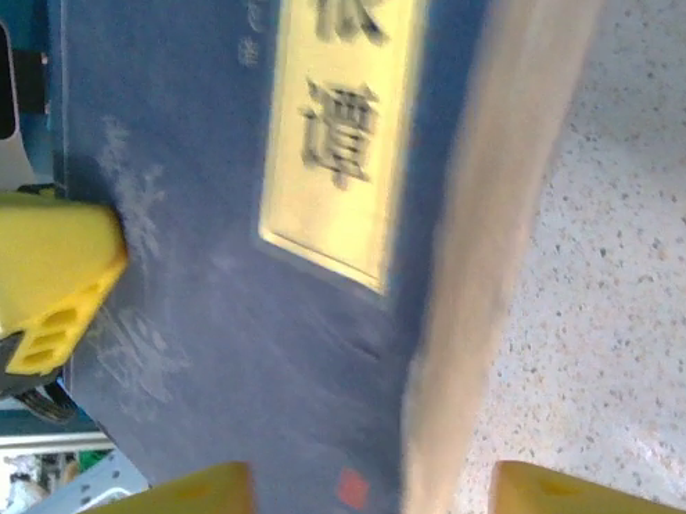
Between the spot at pixel (487, 513) and the spot at pixel (18, 232), the one more in the foreground is the spot at pixel (18, 232).
The spot at pixel (18, 232) and the spot at pixel (178, 395) sit about 5.5 centimeters from each other.
The camera depth at the spot at pixel (390, 236) is 8.7 centimeters.
The estimated depth of the spot at pixel (264, 179) from the camera is 10.4 centimeters.
The camera is separated from the spot at pixel (178, 395) by 13.6 centimeters.
Between the spot at pixel (412, 360) and the spot at pixel (75, 286), the one more in the foreground is the spot at pixel (412, 360).
The distance of the spot at pixel (264, 179) from the spot at pixel (75, 286) is about 6.5 centimeters.
